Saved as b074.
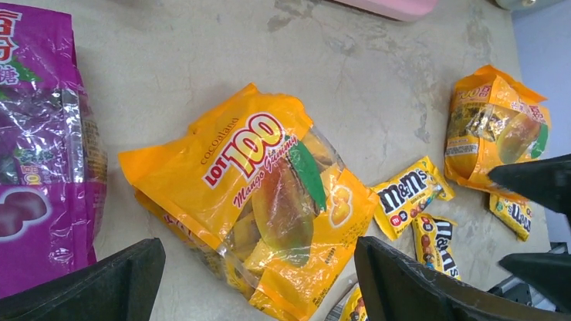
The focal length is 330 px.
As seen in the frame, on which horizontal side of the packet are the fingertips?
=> Left
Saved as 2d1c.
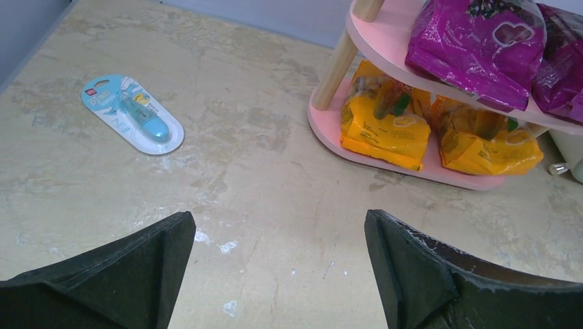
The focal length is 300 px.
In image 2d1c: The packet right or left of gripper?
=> Right
